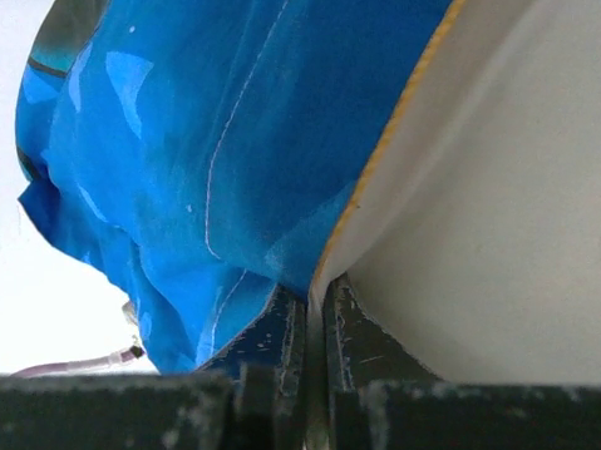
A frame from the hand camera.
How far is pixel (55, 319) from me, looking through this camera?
I'd say 29.5 inches.

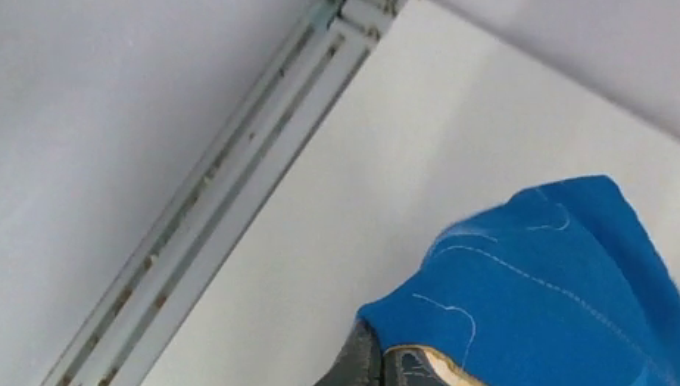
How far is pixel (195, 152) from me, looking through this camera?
I'd say 22.8 inches.

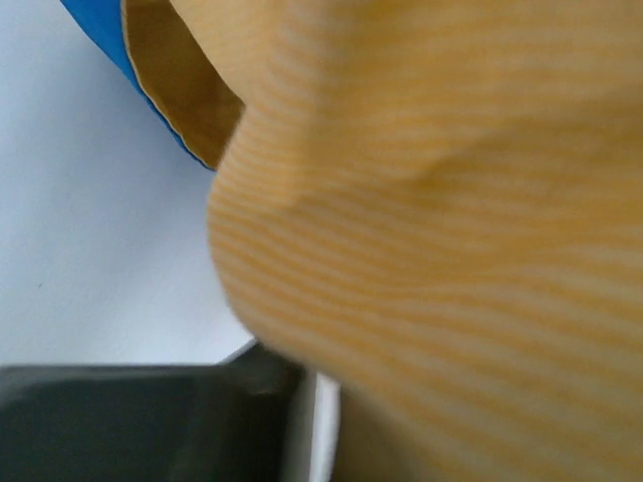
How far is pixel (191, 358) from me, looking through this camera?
I'd say 9.2 inches.

